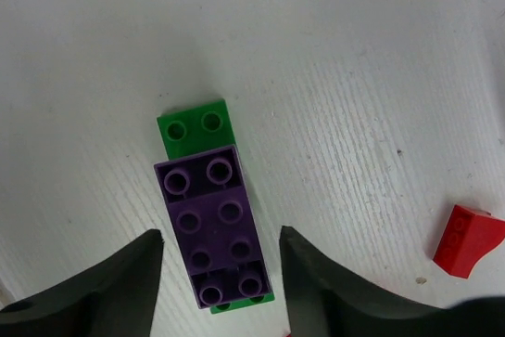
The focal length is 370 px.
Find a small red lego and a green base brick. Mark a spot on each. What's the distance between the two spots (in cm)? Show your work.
Small red lego: pixel (473, 232), depth ≈ 16.7 cm
Green base brick: pixel (201, 129), depth ≈ 15.6 cm
Difference in the image plane ≈ 13.3 cm
Depth difference = 16.7 - 15.6 = 1.1 cm
Total distance = √(difference in the image plane² + depth difference²) = √(13.3² + 1.1²) = 13.3 cm
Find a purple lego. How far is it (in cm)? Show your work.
Position in the image: (204, 190)
Edge pixels: (194, 155), (231, 301)
Size in pixels = √((231 - 194)² + (301 - 155)²) = 151 px
Real size ≈ 6.1 cm
Distance = focal length · real size / size in pixels = 370 · 6.1 / 151 = 14.9 cm
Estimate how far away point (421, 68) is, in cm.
16.3
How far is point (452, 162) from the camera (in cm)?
17.4
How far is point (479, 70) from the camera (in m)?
0.16
